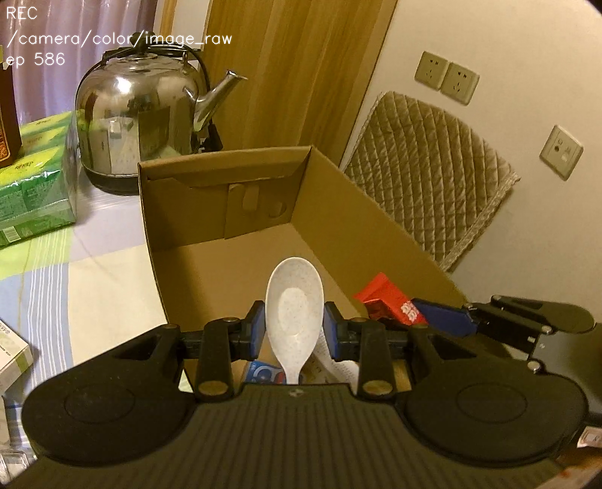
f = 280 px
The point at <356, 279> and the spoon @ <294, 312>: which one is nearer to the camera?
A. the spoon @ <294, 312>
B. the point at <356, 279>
A

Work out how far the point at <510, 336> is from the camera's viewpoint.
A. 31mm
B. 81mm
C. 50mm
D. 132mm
D

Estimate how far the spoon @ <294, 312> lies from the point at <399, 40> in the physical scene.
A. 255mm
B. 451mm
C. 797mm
C

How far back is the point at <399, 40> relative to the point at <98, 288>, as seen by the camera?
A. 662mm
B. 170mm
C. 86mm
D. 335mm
D

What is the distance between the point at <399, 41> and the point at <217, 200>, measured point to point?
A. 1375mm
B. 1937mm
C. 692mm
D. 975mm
C

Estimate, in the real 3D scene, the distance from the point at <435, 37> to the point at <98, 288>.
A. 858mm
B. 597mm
A

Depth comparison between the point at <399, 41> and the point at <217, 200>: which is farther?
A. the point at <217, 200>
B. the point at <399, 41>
B

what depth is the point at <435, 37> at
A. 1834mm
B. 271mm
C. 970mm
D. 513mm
D

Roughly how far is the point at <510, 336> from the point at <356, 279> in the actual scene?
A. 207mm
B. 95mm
A

